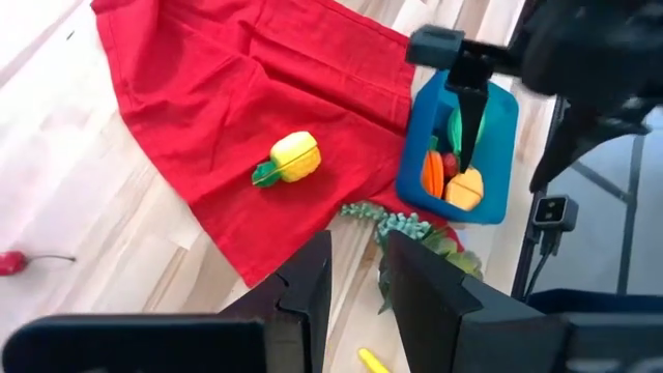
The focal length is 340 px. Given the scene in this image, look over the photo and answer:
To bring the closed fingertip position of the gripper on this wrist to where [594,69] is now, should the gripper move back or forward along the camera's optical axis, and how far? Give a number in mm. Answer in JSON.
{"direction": "forward", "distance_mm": 43}

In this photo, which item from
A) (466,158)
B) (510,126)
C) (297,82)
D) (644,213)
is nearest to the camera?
(466,158)

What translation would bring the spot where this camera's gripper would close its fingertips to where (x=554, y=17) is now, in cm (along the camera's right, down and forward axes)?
(9.4, -10.0, 4.6)

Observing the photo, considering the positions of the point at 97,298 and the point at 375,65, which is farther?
the point at 375,65

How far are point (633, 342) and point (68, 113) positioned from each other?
0.425 m

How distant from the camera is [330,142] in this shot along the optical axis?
16.27 inches

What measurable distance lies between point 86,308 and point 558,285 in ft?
6.419

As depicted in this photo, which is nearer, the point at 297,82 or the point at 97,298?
the point at 97,298

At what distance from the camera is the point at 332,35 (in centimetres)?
44.5

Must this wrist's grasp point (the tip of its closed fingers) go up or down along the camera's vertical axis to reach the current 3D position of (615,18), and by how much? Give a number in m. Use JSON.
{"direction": "up", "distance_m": 0.092}

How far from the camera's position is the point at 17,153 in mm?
309

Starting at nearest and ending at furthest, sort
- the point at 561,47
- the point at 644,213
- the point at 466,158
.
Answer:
the point at 561,47, the point at 466,158, the point at 644,213

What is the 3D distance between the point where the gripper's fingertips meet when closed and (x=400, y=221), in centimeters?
28.1

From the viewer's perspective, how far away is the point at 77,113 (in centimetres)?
33.1

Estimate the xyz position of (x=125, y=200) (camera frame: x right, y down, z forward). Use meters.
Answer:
(-0.207, 0.011, 0.332)

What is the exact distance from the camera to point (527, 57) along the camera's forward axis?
0.172 m

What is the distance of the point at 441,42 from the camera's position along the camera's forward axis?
206mm

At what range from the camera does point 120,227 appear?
32.6 centimetres

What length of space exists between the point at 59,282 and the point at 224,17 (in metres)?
0.327

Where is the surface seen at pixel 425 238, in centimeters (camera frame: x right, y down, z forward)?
(9.9, 5.4, 36.5)

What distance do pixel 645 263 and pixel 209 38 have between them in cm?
255.8

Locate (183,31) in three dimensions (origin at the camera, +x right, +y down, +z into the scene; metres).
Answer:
(-0.167, -0.176, 0.372)

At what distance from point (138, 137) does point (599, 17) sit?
14.77 inches

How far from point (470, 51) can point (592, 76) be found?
2.97 inches

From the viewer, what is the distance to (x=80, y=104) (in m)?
0.334

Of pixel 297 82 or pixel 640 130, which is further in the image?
pixel 297 82

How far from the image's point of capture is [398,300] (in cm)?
9.2
